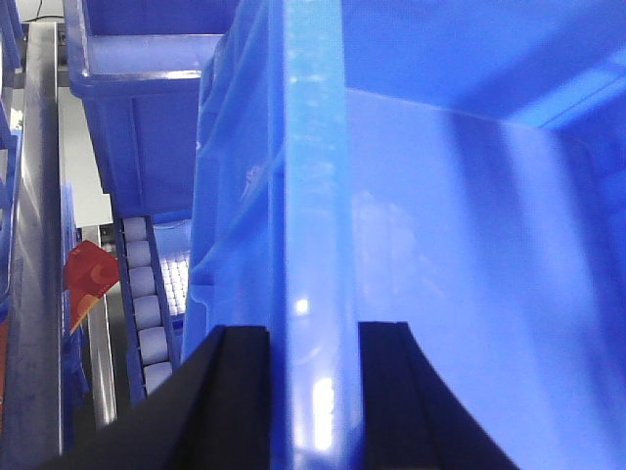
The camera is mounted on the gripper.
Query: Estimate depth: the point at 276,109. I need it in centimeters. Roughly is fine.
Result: About 13 cm from the camera.
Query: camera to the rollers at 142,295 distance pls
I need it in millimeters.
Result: Approximately 515 mm.
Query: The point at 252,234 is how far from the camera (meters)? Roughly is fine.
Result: The depth is 0.16 m.
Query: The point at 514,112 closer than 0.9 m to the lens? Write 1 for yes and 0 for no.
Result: 1
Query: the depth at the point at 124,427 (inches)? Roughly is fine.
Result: Roughly 3 in.
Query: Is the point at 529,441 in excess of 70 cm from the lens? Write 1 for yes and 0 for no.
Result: 0
